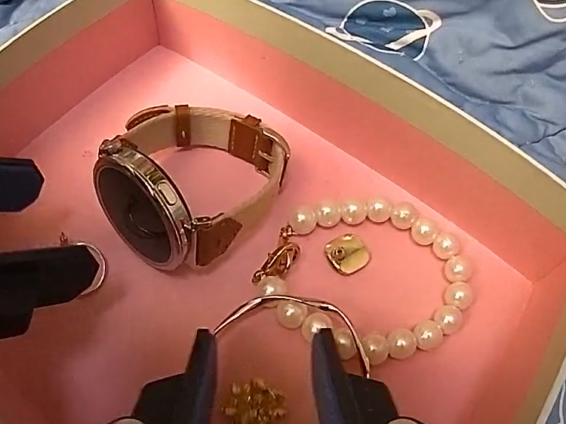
### Real-world size check: the gold brooch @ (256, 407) or the watch, which is smaller?
A. the gold brooch
B. the watch
A

### Which way along the image's horizontal axis does the watch need to go to meet the gold brooch? Pick left or right.
A. right
B. left
A

### For the gold brooch to reach the watch, which vertical direction in the image does it need to move?
A. down
B. up
B

